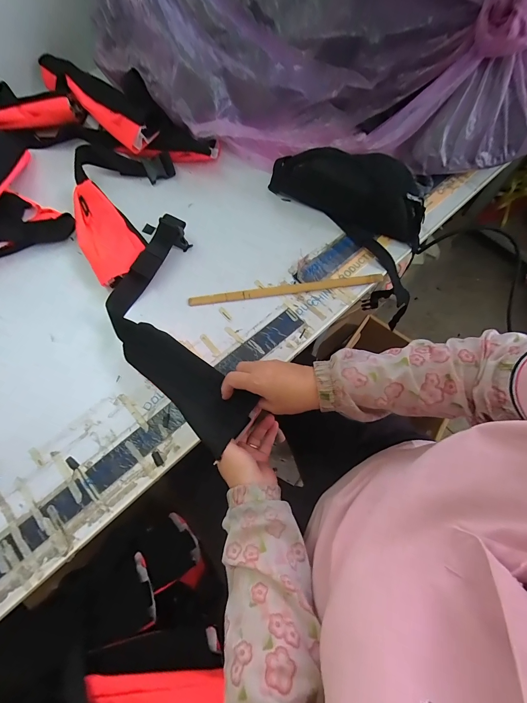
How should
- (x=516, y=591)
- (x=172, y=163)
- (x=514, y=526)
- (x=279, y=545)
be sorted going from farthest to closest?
(x=172, y=163) → (x=279, y=545) → (x=514, y=526) → (x=516, y=591)

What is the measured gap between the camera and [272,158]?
0.635 meters

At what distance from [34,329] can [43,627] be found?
50.4cm

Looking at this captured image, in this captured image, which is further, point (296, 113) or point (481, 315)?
point (481, 315)

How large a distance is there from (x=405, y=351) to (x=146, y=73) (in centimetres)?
70.3

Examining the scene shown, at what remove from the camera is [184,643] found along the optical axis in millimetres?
478

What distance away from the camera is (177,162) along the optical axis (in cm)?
62.3

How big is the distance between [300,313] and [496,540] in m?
0.385

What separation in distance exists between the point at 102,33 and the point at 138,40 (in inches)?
4.58

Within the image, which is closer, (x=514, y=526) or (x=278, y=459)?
(x=514, y=526)

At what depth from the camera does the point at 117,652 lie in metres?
0.462

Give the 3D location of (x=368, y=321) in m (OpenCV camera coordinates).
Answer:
(0.360, -0.103, 1.055)

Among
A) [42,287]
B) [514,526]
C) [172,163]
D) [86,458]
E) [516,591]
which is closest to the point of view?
[516,591]

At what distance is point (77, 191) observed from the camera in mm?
573

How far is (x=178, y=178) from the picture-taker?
62.0 cm

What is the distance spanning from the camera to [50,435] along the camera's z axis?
44.6 centimetres

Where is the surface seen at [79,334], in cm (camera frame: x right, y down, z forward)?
(-30.4, -2.8, 50.9)

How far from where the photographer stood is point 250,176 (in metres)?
0.644

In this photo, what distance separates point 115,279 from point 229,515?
416 mm

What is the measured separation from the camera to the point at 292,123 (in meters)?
0.630

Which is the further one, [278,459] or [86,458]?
[278,459]

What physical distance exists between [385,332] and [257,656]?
0.954 m

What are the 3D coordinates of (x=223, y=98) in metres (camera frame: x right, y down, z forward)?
(-0.075, -0.472, 0.575)
